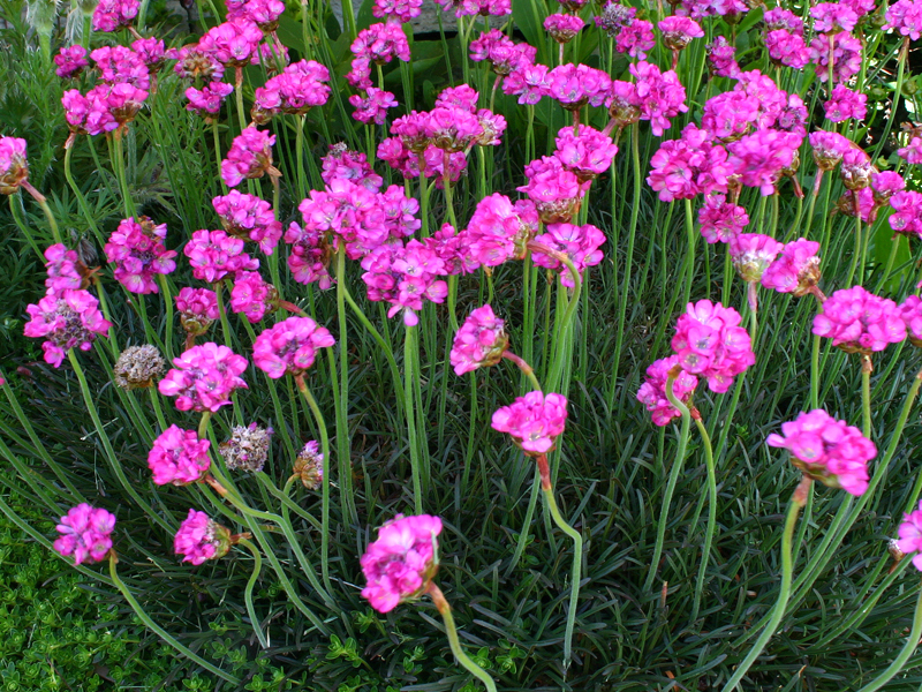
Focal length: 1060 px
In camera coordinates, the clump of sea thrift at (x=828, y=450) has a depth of 23.3 centimetres.
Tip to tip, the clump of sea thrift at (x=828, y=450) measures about 2.1 centimetres.
